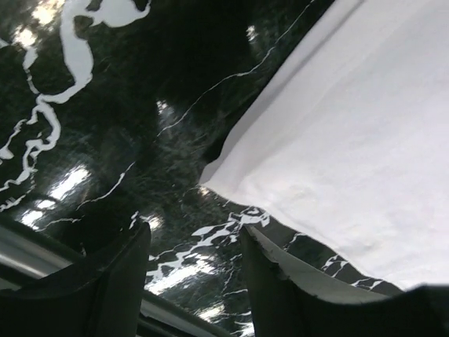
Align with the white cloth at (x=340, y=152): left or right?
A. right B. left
A
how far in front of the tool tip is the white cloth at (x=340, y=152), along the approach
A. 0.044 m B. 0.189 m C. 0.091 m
A
